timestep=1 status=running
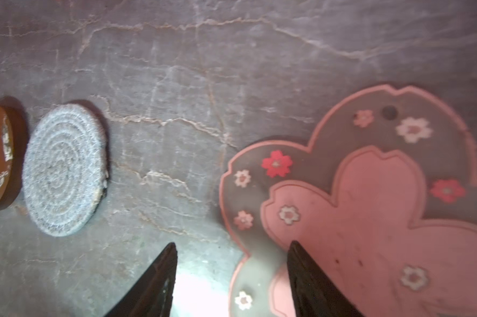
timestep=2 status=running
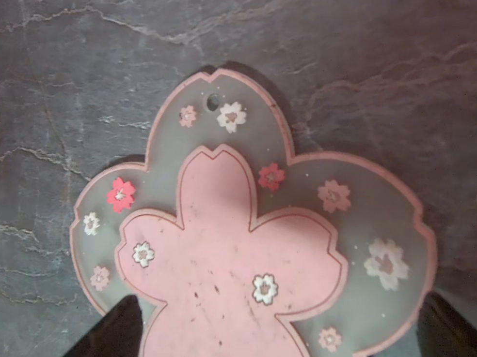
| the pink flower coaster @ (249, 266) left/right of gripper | left |
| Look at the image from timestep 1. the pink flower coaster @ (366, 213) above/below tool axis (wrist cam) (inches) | up: 0.9 |
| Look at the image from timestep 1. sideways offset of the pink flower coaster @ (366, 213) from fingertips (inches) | right: 2.6 |
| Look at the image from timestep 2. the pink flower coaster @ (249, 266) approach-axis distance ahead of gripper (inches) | 1.1 |
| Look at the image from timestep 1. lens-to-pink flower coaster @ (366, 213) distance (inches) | 3.5 |
